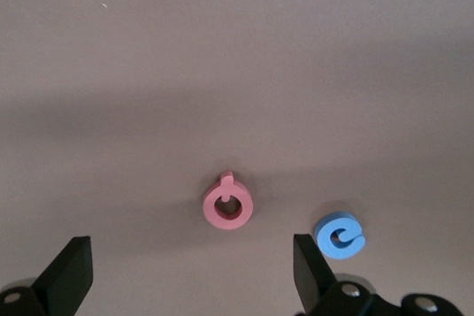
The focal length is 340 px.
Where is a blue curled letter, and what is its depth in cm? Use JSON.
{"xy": [339, 235], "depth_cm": 22.9}
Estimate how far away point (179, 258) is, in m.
0.244
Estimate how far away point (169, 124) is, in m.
0.220
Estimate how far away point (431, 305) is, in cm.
9.2
